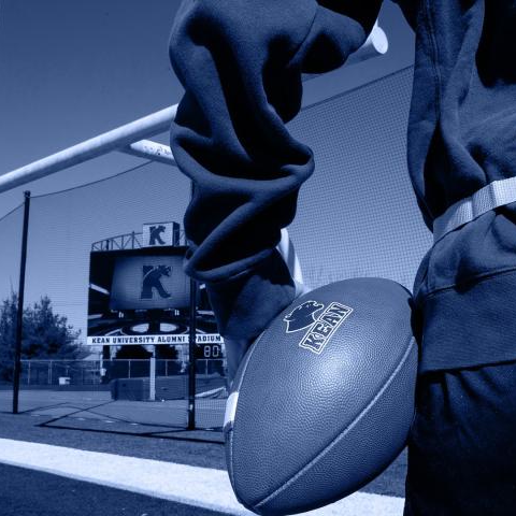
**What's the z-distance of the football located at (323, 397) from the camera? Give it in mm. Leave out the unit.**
1049

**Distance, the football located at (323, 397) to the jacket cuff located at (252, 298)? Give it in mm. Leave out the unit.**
128

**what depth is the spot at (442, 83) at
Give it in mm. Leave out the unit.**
992

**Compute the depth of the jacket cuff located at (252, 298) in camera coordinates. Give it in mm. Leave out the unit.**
1064

